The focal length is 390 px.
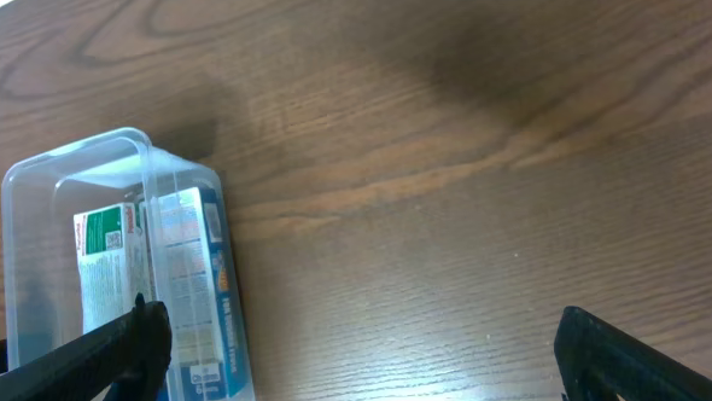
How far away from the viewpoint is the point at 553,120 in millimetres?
285

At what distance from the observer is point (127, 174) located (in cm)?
30.5

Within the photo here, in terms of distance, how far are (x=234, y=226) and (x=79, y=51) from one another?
27.0cm

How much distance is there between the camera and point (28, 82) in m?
0.43

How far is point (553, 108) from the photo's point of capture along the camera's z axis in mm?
286

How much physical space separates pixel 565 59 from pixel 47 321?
1.421 feet

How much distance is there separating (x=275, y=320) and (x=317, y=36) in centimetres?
24.7

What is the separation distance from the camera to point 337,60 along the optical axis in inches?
13.19

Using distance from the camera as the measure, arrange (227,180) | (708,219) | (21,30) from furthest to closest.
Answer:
(21,30) → (227,180) → (708,219)

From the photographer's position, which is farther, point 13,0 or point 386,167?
point 13,0

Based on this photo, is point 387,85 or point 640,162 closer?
point 640,162

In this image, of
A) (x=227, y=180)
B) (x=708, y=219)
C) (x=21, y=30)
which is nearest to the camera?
(x=708, y=219)

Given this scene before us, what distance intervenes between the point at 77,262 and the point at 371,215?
9.24 inches

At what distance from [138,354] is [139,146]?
217 mm

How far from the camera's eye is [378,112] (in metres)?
0.32

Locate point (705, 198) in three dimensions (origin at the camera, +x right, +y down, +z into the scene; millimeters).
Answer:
(234, -1, 256)

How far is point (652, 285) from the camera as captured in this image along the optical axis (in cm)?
26.0

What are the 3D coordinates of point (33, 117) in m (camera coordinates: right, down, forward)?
(-0.349, -0.090, 0.423)

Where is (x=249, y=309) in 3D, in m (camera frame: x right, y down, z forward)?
(-0.091, 0.093, 0.337)

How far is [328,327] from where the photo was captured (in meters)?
0.32

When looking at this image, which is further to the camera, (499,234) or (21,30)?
(21,30)

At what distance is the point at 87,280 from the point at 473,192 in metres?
0.31

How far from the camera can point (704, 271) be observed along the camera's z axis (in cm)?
25.3
